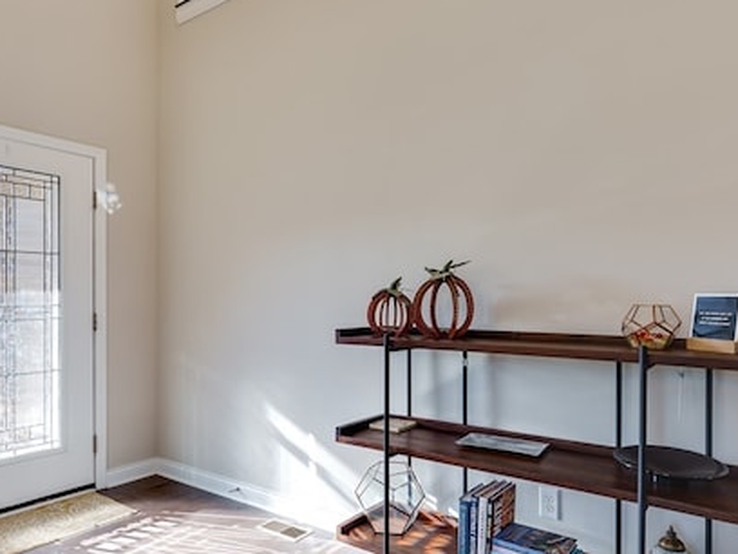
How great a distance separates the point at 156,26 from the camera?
371cm

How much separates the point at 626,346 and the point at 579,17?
1.23 m

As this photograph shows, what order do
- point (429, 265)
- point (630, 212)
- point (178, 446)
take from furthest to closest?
point (178, 446)
point (429, 265)
point (630, 212)

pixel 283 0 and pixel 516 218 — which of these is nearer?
pixel 516 218

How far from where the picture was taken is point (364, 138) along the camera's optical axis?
259cm

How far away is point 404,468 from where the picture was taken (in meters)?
2.40

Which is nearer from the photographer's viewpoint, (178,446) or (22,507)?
(22,507)

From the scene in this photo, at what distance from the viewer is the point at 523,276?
82.2 inches

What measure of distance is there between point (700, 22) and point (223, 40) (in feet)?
8.29

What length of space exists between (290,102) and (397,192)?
89 cm

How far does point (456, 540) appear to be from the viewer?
6.57 ft

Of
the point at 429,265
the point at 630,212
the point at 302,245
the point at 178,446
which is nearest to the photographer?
the point at 630,212

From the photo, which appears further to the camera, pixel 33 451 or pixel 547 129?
pixel 33 451

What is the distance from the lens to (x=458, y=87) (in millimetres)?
2315

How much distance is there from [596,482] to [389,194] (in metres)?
1.49

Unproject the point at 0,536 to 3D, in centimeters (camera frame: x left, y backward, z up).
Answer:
(183, -259, -129)

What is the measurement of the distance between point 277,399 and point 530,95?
6.42ft

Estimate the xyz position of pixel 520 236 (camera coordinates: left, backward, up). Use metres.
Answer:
(-0.60, -2.11, 0.16)

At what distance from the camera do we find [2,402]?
9.47 ft

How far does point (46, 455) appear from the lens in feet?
9.95

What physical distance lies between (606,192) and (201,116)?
2.49 meters

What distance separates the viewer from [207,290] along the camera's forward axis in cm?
332

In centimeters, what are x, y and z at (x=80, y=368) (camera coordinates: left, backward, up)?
(173, -320, -56)
